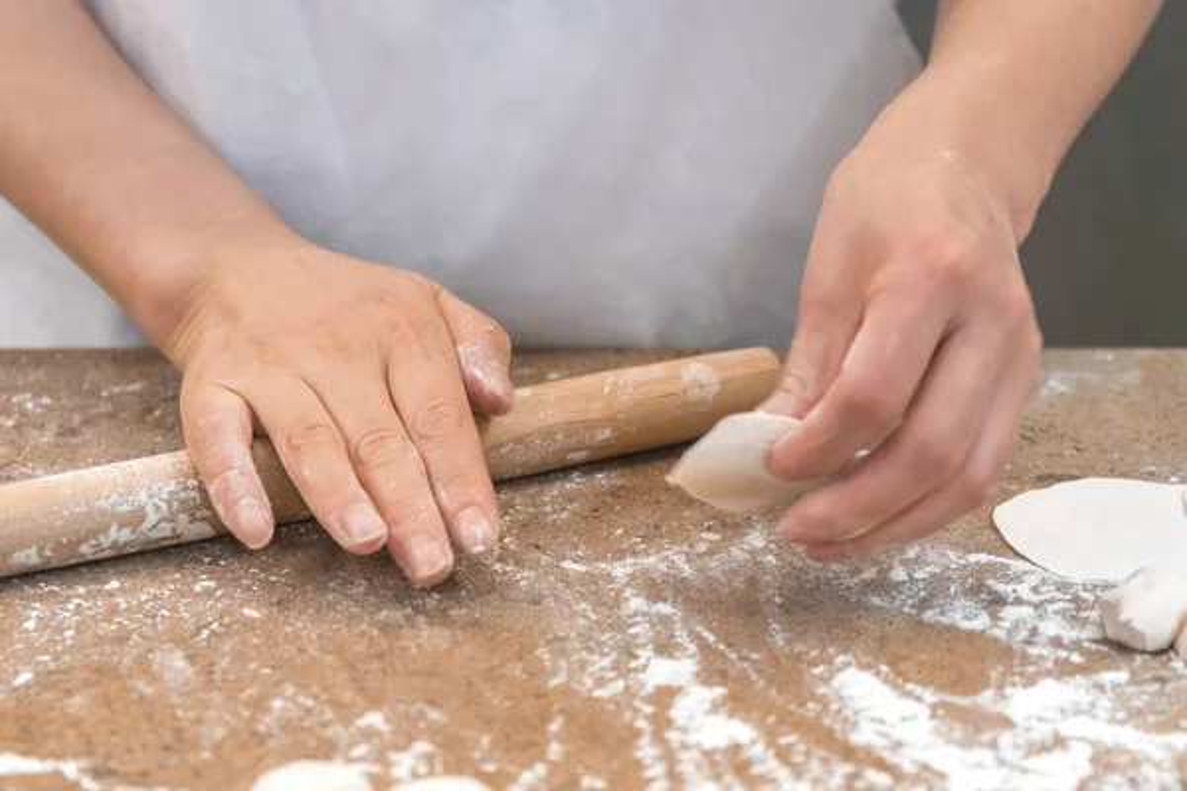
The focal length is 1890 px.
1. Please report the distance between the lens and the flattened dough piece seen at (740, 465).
27.7 in
